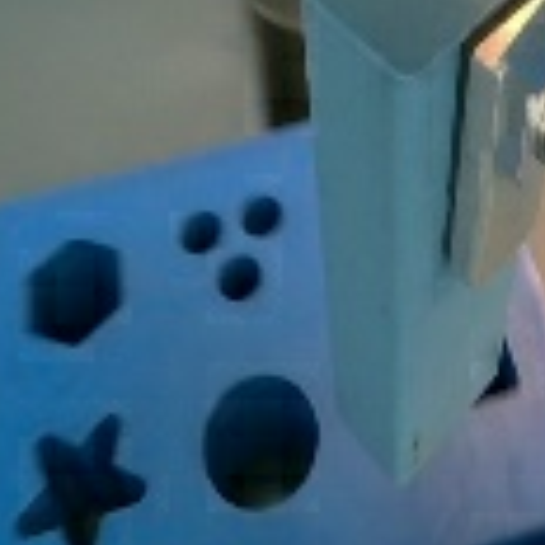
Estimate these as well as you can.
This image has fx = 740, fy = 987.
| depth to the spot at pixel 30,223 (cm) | 33.9 |
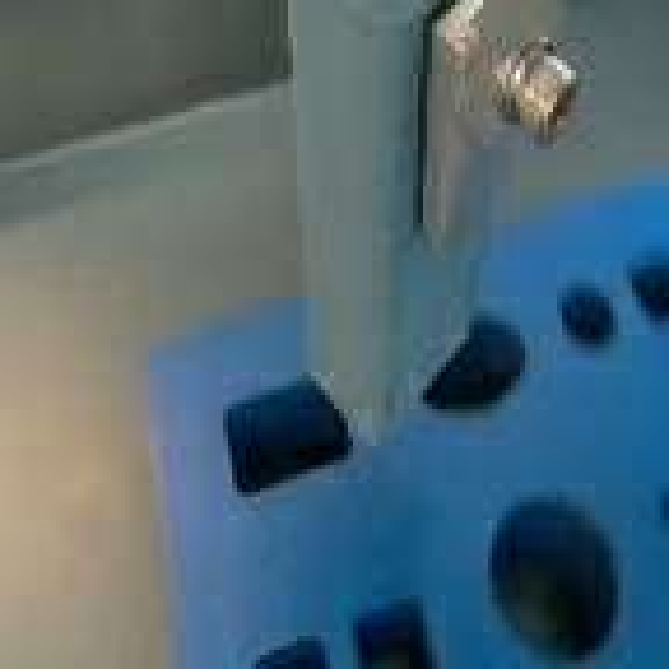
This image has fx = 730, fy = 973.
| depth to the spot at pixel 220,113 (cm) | 40.4 |
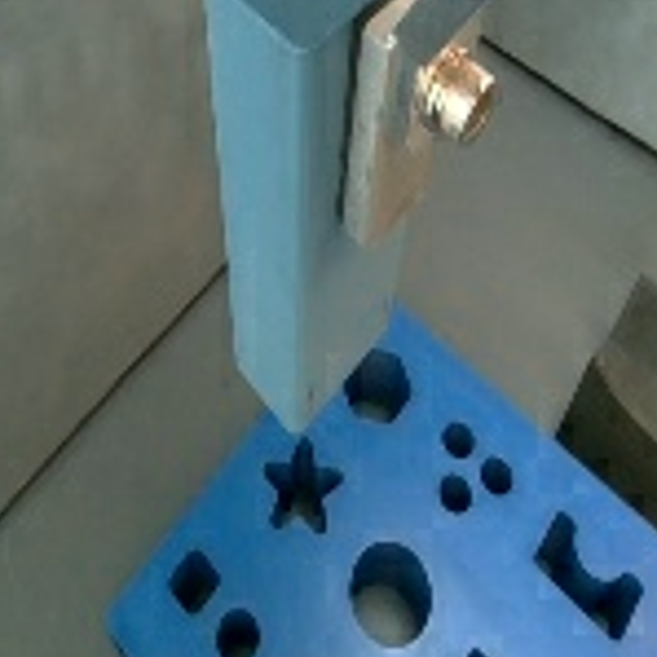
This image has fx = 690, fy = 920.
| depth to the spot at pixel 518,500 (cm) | 40.1 |
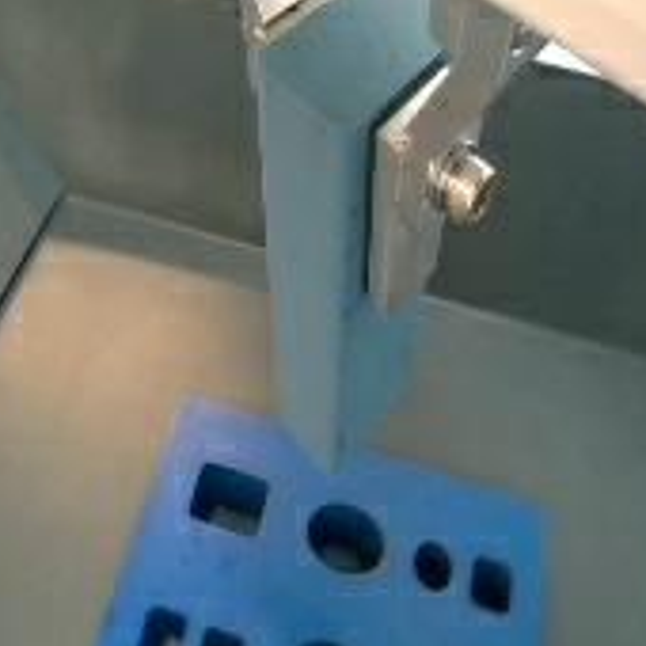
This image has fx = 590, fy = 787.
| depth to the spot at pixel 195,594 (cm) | 32.2 |
